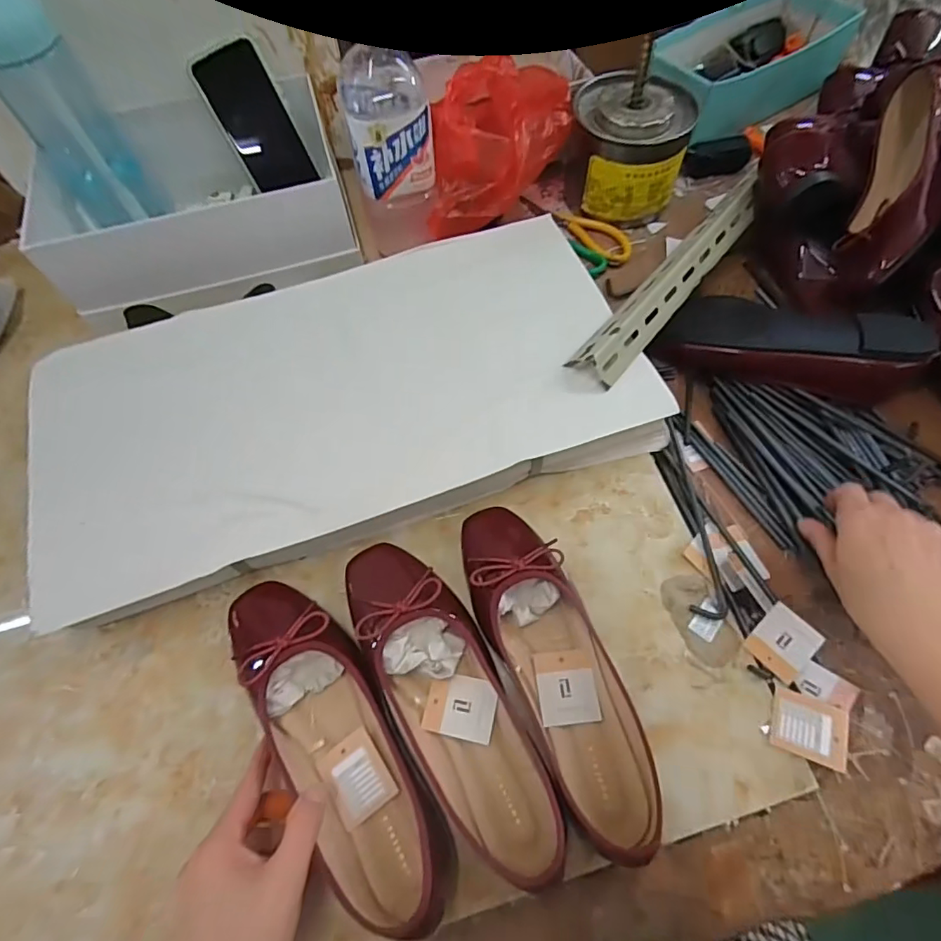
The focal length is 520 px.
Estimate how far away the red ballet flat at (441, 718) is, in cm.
37.2
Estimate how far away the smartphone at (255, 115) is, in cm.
57.9
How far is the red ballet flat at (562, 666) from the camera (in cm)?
38.5
